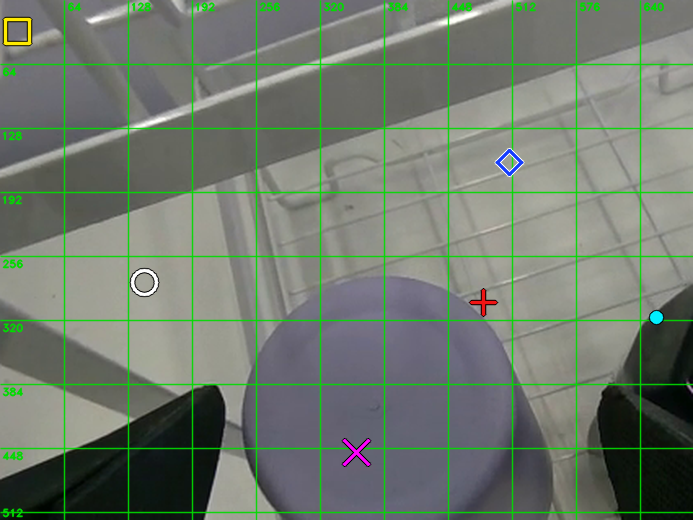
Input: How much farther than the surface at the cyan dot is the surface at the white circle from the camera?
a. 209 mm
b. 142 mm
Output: a.
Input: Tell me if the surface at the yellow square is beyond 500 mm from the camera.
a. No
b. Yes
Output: a.
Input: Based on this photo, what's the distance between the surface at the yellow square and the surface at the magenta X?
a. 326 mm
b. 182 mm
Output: a.
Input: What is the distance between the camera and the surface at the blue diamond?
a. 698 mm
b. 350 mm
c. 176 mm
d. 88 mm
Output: b.
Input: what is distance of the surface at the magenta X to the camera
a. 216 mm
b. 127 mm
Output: b.
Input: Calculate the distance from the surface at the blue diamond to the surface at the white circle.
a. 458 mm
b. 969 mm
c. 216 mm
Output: c.
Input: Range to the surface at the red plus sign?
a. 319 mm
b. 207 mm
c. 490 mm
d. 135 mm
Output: a.
